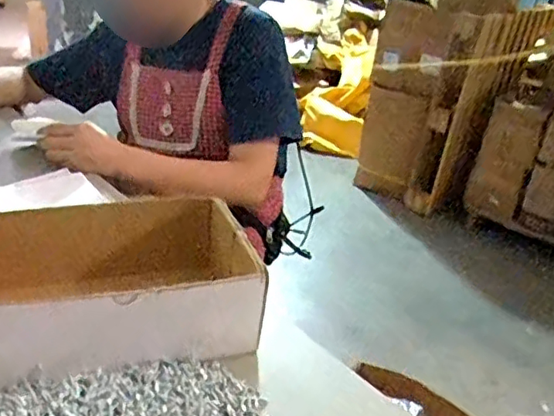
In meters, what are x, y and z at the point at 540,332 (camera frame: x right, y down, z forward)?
(0.972, 0.461, 2.214)

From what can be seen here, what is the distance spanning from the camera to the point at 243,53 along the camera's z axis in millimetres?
1055

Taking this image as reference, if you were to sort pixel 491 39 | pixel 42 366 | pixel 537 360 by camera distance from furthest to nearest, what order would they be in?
pixel 491 39
pixel 537 360
pixel 42 366

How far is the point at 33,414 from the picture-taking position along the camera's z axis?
1.357 ft

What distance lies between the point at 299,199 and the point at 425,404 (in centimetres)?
50.1

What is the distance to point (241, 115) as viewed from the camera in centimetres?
109.8

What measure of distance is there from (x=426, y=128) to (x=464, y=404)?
1376mm

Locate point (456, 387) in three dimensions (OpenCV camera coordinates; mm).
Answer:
(579, 580, 1932)

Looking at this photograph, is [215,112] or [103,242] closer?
[103,242]

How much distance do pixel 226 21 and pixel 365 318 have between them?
5.206 feet

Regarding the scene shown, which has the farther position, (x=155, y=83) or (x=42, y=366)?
(x=155, y=83)

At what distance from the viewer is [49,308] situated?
47.8 cm

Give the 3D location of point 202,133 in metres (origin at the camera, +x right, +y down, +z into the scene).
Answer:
(-0.140, -0.141, 1.116)

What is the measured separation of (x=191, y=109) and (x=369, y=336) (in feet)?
5.01

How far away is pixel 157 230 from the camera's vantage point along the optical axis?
2.169ft

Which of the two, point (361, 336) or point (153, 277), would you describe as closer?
point (153, 277)

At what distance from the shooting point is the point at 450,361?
1995 mm

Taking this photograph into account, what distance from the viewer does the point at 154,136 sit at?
1165mm

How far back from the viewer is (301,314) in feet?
7.80

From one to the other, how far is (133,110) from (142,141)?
0.07m

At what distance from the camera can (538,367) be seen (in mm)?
1883

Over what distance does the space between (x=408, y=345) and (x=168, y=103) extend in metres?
1.58

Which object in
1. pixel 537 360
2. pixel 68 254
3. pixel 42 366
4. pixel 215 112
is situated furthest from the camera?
pixel 537 360
